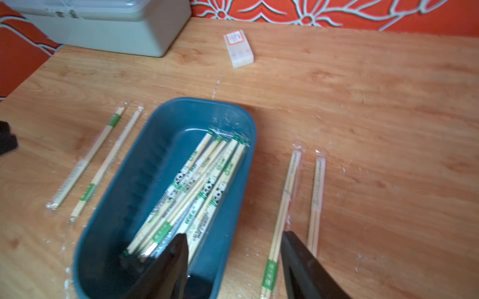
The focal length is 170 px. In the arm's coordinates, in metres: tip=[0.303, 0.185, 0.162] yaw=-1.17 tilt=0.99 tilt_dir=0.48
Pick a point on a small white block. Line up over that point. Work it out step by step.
Small white block: pixel (238, 48)
Where the gripper would land: (249, 245)
Gap right in the image ≈ -0.009 m
Gap up in the image ≈ 0.362 m
Image right, in the arm's axes = (cos(yaw), sin(yaw)) = (cos(-1.17), sin(-1.17)) = (0.390, -0.921)
Image up, in the arm's axes = (-sin(yaw), cos(yaw)) = (0.921, 0.390)
Move = gap right × image right + gap up × image up = -0.009 × (0.390, -0.921) + 0.362 × (0.921, 0.390) = (0.330, 0.149) m
Goal = tip + move = (0.303, 0.185) + (0.330, 0.149) = (0.633, 0.334) m
Distance to move = √(0.330² + 0.149²) = 0.362 m
Lined up already (within 0.02 m)? 0.362 ≥ 0.02, so no
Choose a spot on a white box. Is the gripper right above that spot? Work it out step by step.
White box: pixel (138, 27)
Where the gripper would land: (249, 245)
Gap right in the image ≈ -0.215 m
Gap up in the image ≈ 0.375 m
Image right, in the arm's axes = (cos(yaw), sin(yaw)) = (cos(-1.17), sin(-1.17)) = (0.390, -0.921)
Image up, in the arm's axes = (-sin(yaw), cos(yaw)) = (0.921, 0.390)
Move = gap right × image right + gap up × image up = -0.215 × (0.390, -0.921) + 0.375 × (0.921, 0.390) = (0.262, 0.344) m
Goal = tip + move = (0.303, 0.185) + (0.262, 0.344) = (0.565, 0.529) m
Distance to move = √(0.262² + 0.344²) = 0.432 m
Lined up (within 0.02 m)? 0.432 ≥ 0.02, so no
